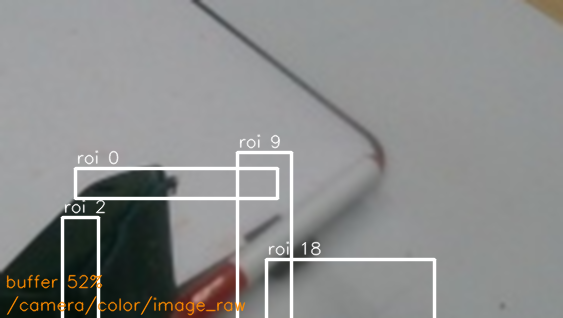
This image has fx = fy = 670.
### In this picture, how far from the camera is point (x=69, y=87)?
25.8 cm

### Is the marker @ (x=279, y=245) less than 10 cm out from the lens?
no

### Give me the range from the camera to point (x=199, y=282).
19.6 cm

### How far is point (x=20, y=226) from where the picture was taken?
20.6 cm

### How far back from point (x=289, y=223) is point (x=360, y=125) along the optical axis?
6.2 cm

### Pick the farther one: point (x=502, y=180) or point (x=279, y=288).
point (x=502, y=180)

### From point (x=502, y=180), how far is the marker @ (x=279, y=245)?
11.8 cm

